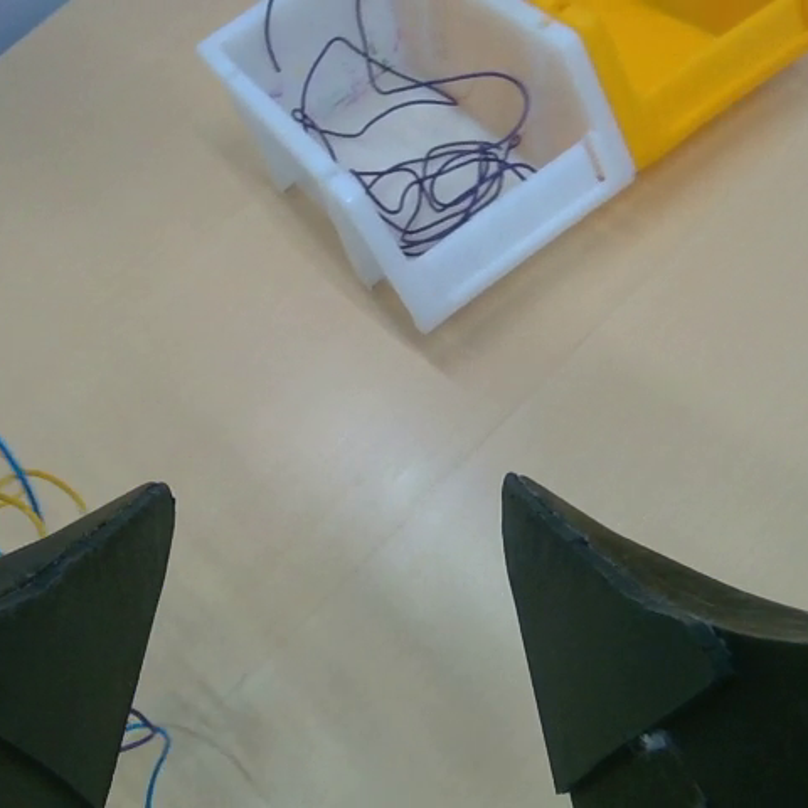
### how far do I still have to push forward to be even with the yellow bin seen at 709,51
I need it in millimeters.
around 231 mm

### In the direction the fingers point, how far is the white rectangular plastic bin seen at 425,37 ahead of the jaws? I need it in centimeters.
around 32 cm

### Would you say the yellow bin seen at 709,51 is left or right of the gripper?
right

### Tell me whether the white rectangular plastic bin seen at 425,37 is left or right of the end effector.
right

